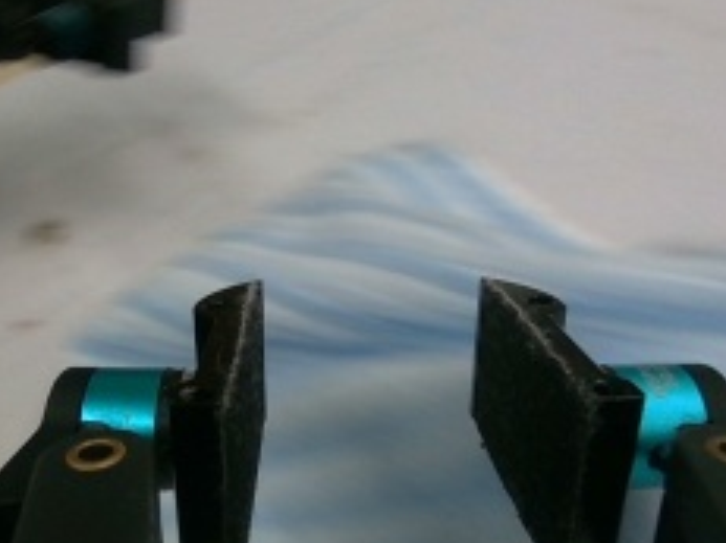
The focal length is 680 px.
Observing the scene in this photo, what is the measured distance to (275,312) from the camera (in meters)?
0.227

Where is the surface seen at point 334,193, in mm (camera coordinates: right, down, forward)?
(-12, -30, 267)

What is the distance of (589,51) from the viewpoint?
302mm

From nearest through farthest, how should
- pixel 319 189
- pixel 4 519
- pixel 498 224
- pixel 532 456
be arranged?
pixel 4 519 < pixel 532 456 < pixel 498 224 < pixel 319 189

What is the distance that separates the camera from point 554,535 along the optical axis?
8.5cm

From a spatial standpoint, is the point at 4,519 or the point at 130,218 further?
the point at 130,218

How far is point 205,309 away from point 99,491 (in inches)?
1.59

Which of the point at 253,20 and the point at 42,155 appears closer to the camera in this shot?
the point at 42,155

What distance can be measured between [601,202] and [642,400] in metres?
0.170

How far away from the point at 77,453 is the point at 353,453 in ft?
0.400

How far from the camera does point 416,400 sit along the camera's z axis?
192mm

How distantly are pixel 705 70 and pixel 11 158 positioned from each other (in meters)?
0.312

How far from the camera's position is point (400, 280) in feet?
0.743

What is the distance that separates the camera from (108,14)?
0.799 feet

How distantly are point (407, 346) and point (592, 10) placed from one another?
20.4 cm

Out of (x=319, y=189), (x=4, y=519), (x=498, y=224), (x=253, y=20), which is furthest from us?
(x=253, y=20)

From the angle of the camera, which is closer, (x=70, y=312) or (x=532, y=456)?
(x=532, y=456)

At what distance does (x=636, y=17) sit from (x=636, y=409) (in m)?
0.282

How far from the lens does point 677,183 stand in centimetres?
23.6

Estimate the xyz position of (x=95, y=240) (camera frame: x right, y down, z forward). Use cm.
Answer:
(-11.0, -1.3, 27.3)

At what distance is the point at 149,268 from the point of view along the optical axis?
0.255 meters

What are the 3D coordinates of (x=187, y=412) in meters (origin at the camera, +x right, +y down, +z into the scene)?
(-0.020, 0.016, 0.075)

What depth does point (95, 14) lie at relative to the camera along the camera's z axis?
24.4cm
